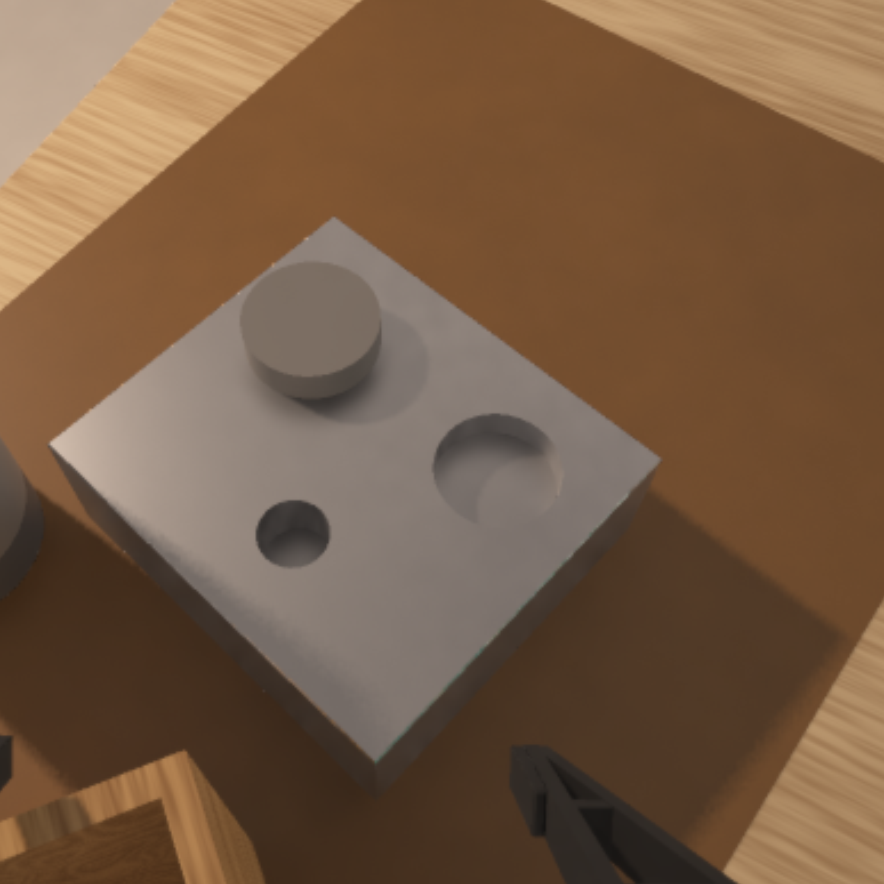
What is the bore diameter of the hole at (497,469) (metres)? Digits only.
0.033
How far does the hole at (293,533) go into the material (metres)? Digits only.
0.017
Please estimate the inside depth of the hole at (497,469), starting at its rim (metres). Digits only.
0.010
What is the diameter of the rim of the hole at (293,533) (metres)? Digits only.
0.019
